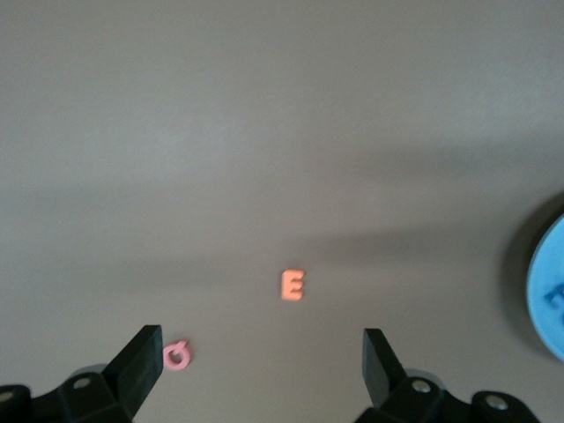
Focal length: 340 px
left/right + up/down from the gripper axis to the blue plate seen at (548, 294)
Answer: Right by 27.5 cm, down by 3.3 cm.
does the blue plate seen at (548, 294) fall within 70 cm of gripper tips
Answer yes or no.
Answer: Yes.
